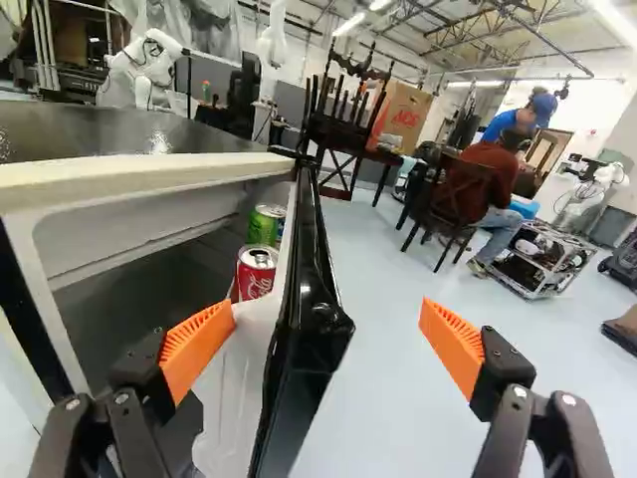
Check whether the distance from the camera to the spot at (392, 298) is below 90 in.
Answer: Yes
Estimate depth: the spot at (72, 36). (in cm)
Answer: Approx. 326.4 cm
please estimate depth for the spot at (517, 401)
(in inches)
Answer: Approx. 3.9 in
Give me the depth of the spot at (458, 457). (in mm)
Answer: Approx. 821 mm
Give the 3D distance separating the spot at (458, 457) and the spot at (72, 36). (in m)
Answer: Approx. 6.258 m
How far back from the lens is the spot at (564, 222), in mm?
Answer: Approx. 2117 mm
